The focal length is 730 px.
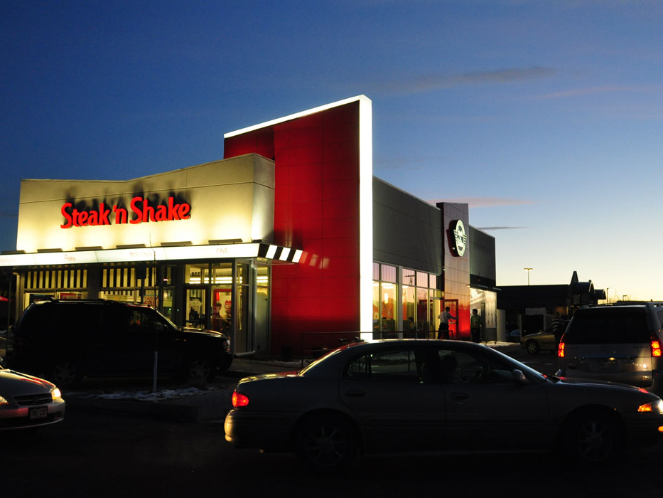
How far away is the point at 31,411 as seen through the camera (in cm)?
942

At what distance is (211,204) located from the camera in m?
25.0

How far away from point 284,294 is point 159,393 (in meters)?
11.5

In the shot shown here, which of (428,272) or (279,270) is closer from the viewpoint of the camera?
(279,270)

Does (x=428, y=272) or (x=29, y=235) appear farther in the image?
(x=428, y=272)

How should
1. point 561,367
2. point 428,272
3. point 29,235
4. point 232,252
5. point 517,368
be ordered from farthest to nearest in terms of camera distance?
1. point 428,272
2. point 29,235
3. point 232,252
4. point 561,367
5. point 517,368

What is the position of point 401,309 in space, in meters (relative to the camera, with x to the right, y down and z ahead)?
(2.99, 2.58, 31.01)

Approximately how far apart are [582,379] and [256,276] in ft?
55.7

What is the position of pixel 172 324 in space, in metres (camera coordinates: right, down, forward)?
(-3.69, 1.75, 16.85)

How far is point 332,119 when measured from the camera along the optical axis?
1006 inches

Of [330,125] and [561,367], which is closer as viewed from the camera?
[561,367]

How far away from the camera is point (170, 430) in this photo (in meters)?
11.3

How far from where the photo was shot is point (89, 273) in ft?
89.6

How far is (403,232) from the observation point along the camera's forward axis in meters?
31.6

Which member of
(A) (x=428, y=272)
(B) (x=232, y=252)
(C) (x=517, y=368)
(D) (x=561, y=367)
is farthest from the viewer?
(A) (x=428, y=272)

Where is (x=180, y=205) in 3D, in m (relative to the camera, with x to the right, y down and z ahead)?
(-5.28, -1.53, 25.51)

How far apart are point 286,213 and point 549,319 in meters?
35.2

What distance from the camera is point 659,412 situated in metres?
8.20

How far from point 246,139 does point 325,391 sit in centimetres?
2063

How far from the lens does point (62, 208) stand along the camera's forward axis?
1100 inches

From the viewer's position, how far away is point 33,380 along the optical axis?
9.93 m

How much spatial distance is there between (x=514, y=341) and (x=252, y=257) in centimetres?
3015

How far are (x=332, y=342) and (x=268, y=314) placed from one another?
2.73 metres
